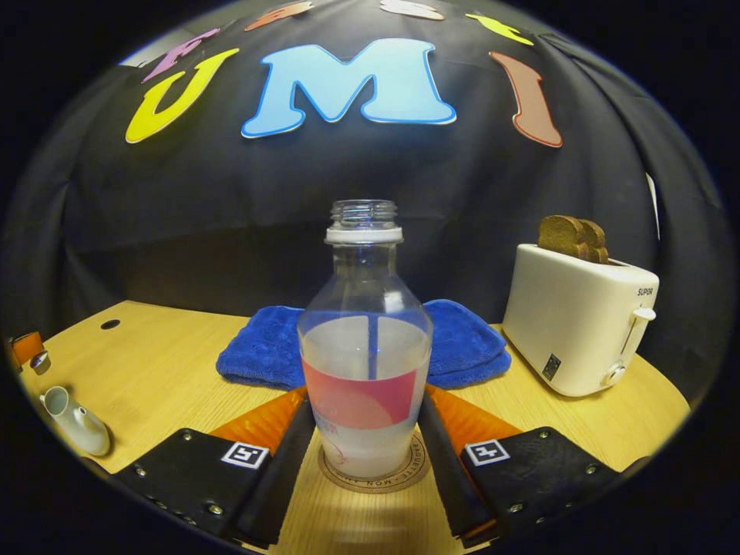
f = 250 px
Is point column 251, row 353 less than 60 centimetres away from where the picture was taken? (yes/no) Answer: Yes.
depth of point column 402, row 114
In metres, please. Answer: 0.315 metres.
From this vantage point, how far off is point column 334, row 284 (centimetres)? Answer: 9.8 centimetres.
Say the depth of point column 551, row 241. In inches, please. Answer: 9.7 inches.
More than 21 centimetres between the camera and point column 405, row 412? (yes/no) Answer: No.
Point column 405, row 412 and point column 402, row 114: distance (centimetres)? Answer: 43.8 centimetres.
